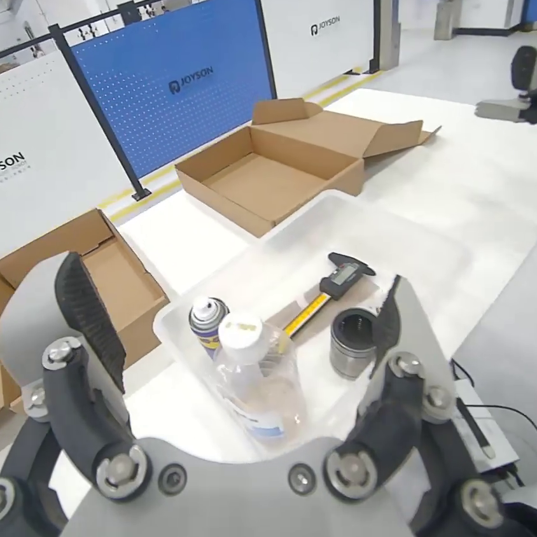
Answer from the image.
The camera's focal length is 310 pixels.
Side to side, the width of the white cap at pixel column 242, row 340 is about 0.028 m.
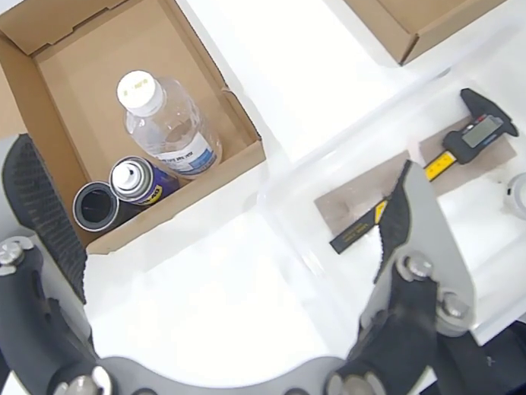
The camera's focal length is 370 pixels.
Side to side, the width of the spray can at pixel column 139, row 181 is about 0.040 m.
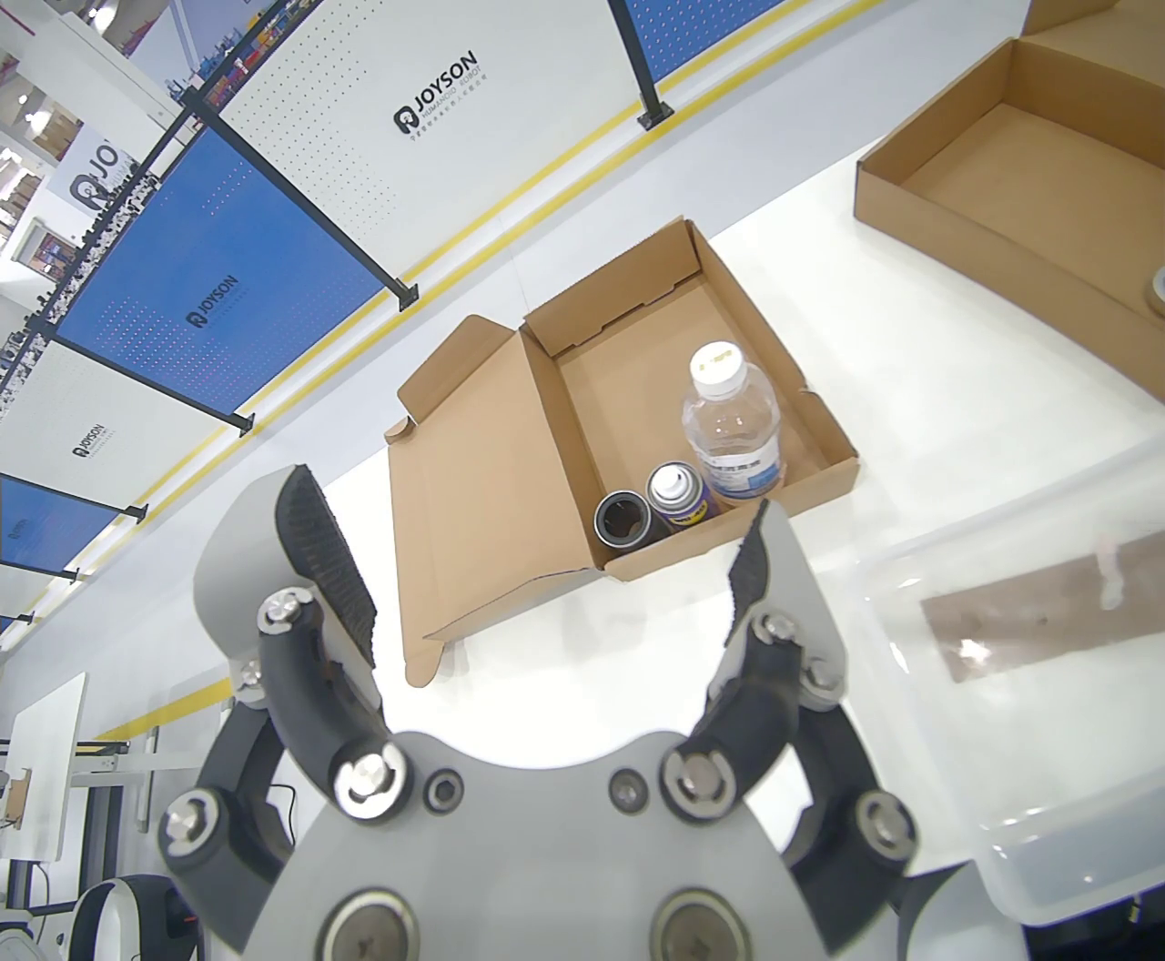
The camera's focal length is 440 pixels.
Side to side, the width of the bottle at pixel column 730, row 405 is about 0.061 m.
